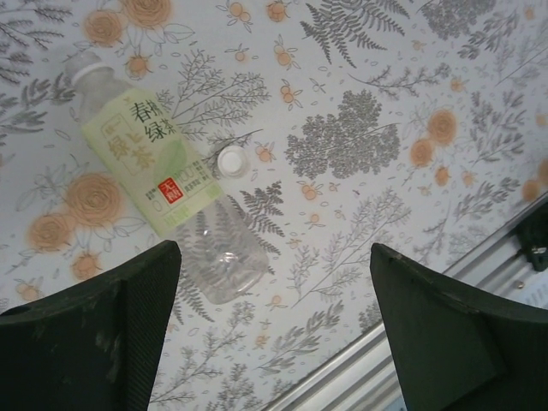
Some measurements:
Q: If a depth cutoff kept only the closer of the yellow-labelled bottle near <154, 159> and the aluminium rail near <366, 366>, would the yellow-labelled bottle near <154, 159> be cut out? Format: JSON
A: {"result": "no"}
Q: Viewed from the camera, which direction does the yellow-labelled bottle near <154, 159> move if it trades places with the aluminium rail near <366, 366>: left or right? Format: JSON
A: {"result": "right"}
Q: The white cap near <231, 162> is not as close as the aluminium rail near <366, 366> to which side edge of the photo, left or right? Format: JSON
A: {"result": "right"}
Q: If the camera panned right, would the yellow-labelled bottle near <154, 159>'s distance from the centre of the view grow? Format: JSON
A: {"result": "yes"}
